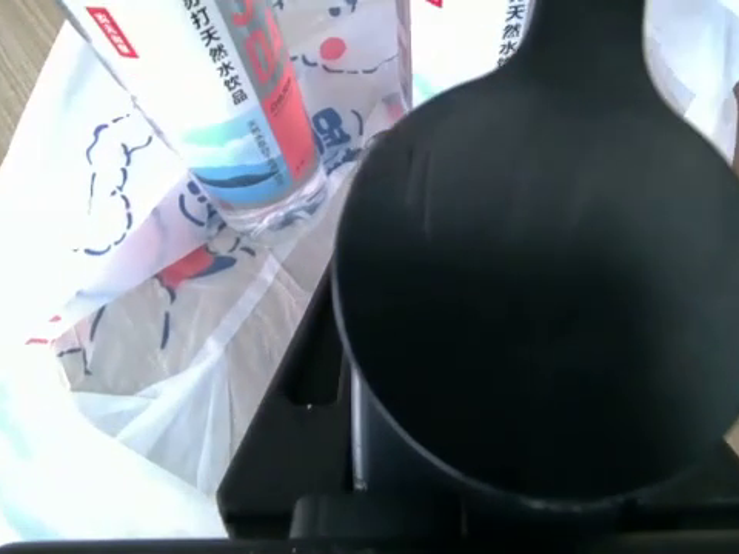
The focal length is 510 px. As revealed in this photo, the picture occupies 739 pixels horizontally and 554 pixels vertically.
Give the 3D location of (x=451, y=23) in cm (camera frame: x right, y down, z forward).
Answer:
(2.4, -7.3, 14.3)

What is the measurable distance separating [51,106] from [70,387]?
0.129 meters

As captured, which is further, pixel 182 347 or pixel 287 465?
pixel 182 347

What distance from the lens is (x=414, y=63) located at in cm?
16.7

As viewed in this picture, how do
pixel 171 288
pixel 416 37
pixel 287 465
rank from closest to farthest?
1. pixel 287 465
2. pixel 416 37
3. pixel 171 288

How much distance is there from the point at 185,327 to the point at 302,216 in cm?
7.9

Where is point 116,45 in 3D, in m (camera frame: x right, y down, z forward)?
(-0.071, -0.065, 0.144)

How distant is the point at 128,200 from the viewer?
21.7cm

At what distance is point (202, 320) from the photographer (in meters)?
0.253

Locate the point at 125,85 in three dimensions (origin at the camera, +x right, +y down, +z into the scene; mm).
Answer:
(-78, -62, 165)

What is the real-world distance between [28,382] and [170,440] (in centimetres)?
6.8

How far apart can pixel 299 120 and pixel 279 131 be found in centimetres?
1.5

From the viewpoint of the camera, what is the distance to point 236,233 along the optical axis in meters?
0.270

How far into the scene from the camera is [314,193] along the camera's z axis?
9.96 inches

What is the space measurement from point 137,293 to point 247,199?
83 mm

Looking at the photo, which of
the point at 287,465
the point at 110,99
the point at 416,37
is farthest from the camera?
the point at 110,99

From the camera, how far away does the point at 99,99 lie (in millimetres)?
196

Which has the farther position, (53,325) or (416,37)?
(53,325)

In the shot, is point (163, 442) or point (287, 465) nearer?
point (287, 465)

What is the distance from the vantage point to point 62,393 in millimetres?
235

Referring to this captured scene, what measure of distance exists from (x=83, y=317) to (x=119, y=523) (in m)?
0.093

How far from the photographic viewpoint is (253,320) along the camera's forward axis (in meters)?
0.252

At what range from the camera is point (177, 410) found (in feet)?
0.774
